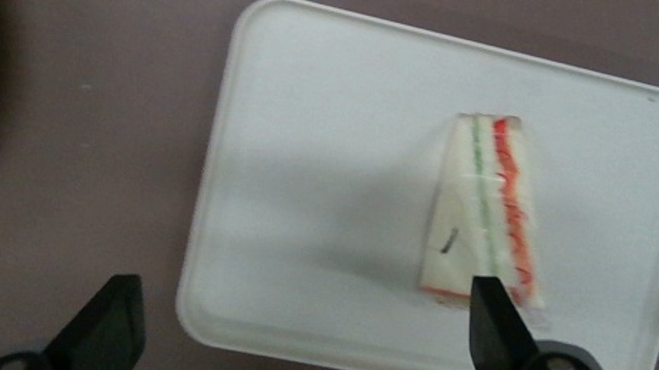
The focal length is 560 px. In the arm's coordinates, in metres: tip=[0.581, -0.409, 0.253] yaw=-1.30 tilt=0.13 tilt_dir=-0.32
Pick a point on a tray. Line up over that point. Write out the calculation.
Tray: pixel (340, 103)
Going straight down, the gripper lands at: (309, 156)
Error right in the picture: about 0.024 m
Error up in the picture: about 0.039 m
Picture right, in the arm's axes = (cos(yaw), sin(yaw)) = (cos(-1.30), sin(-1.30)) = (0.267, -0.964)
Picture up, in the arm's axes = (-sin(yaw), cos(yaw)) = (0.964, 0.267)
Move = error right * picture right + error up * picture up = 0.024 * (0.267, -0.964) + 0.039 * (0.964, 0.267) = (0.044, -0.013) m
New position = tip + move = (0.581, -0.409) + (0.044, -0.013) = (0.625, -0.422) m
Length of the move = sqrt(0.044^2 + (-0.013)^2) = 0.046 m
Already lined up (within 0.02 m)? 0.046 >= 0.02, so no
